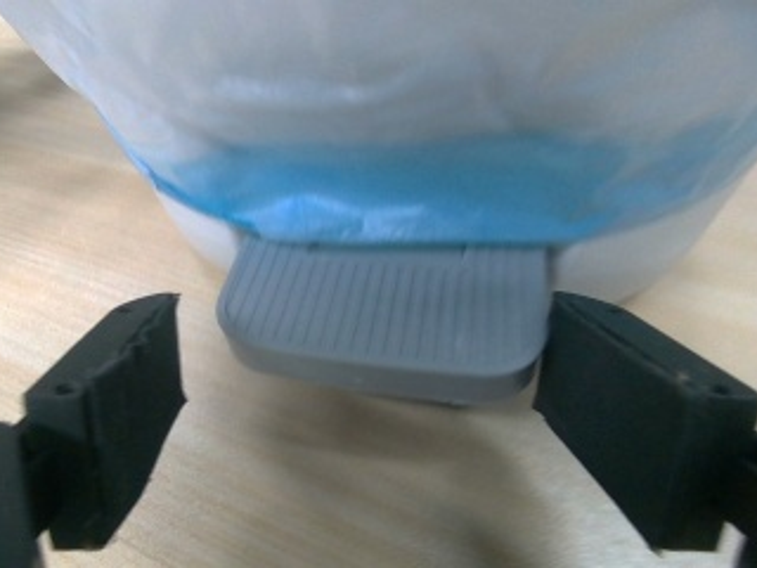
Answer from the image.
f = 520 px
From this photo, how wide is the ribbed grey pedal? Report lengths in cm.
2.7 centimetres
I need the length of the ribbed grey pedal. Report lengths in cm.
5.8 centimetres
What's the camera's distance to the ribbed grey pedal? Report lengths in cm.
9.1 centimetres
